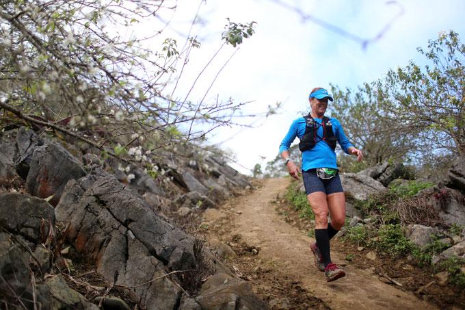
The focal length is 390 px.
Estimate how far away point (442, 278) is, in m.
5.066
